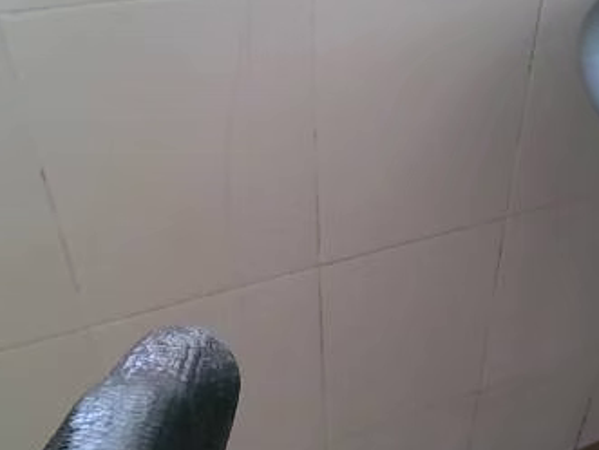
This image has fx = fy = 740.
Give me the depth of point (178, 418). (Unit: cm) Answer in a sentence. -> The depth of point (178, 418) is 7.8cm.
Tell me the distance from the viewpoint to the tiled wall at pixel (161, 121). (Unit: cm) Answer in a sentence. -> From the lens, the tiled wall at pixel (161, 121) is about 49.4cm away.
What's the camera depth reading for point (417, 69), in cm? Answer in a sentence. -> Point (417, 69) lies at roughly 53.8cm from the camera.
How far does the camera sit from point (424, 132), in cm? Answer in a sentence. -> Point (424, 132) lies at roughly 57.1cm from the camera.
